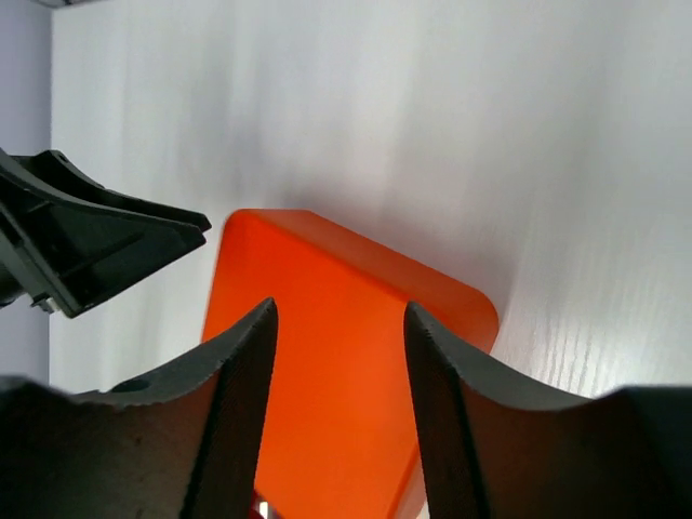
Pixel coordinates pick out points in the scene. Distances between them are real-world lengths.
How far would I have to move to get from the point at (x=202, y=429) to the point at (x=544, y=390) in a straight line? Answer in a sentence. It's about 0.060 metres.
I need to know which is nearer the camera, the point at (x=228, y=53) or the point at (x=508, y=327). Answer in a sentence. It looks like the point at (x=508, y=327) is nearer.
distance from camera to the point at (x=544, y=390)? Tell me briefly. Maybe 0.075 metres.
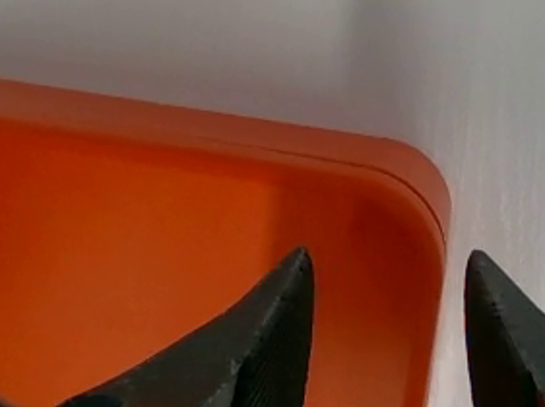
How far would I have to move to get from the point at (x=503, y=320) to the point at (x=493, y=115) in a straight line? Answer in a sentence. It's about 0.123 metres.
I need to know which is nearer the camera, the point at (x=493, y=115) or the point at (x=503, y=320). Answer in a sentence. It looks like the point at (x=503, y=320) is nearer.
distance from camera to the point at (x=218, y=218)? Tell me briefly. Maybe 0.172 metres.
